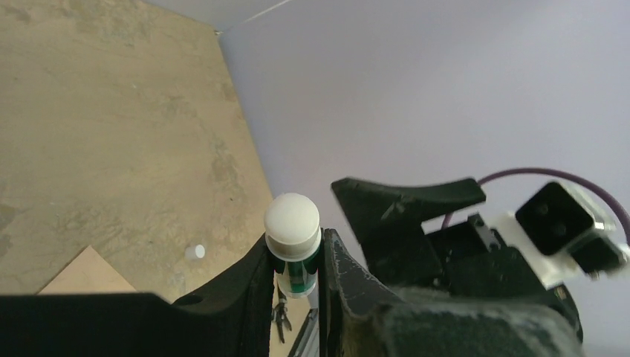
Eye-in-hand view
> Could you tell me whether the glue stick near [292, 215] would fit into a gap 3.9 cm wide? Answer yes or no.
Yes.
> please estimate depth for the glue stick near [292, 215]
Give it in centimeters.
10.3 cm.
